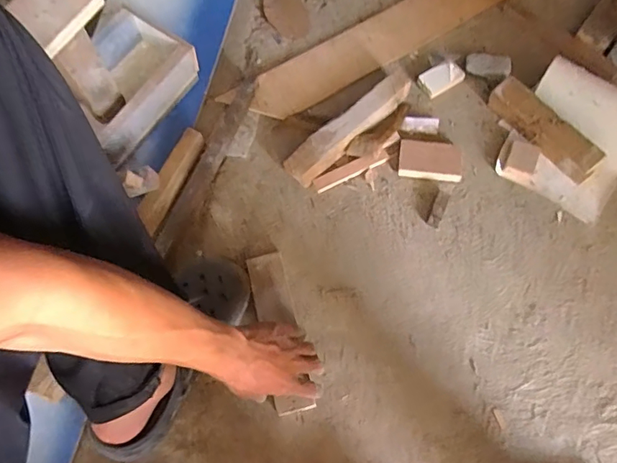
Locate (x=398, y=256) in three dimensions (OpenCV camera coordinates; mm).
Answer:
(133, 37, 723)

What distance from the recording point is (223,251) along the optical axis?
742mm

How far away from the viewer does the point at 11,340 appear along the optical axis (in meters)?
0.299

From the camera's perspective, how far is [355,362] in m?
0.664

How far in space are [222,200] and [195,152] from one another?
0.085m

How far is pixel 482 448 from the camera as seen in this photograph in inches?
24.35

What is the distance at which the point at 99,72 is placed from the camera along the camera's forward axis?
68.5cm

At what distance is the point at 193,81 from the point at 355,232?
1.241ft

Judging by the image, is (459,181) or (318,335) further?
(459,181)

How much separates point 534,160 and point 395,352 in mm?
365

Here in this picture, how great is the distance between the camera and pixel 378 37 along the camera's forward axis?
2.871 ft

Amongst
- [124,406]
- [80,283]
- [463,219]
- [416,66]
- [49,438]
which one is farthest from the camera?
[416,66]

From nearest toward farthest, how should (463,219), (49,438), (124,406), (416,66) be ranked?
1. (124,406)
2. (49,438)
3. (463,219)
4. (416,66)

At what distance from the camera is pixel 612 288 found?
2.250ft

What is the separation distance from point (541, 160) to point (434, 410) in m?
0.406

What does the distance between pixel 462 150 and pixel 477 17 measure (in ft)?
0.949

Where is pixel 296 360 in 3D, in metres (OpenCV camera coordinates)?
(-0.014, 0.150, 0.569)

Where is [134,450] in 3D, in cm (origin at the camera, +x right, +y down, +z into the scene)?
(-20.4, 25.7, 57.5)

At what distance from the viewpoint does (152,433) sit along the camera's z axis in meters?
0.580

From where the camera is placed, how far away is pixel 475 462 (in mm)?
613

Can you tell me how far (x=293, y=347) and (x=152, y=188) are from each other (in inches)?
11.75

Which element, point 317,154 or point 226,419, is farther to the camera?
point 317,154
